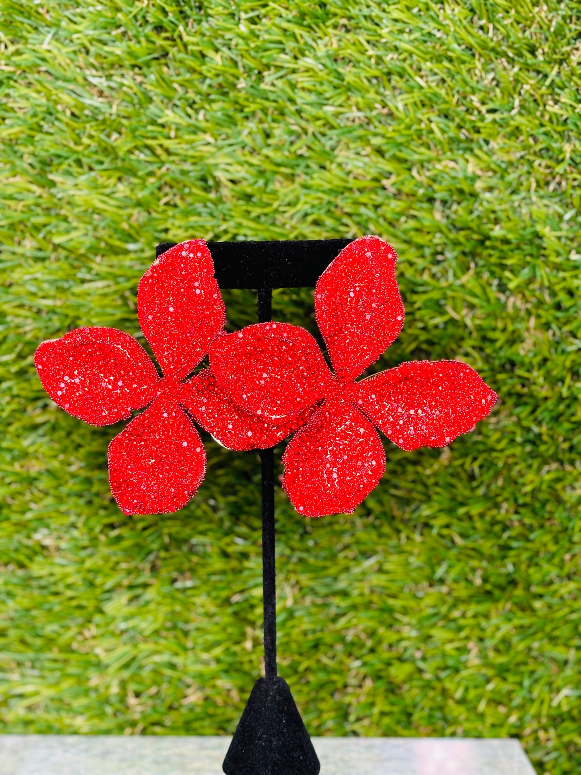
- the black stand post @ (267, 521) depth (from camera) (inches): 10.4
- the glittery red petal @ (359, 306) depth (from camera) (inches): 9.9
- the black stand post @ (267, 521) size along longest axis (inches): 4.0
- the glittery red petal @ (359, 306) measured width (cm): 2.2
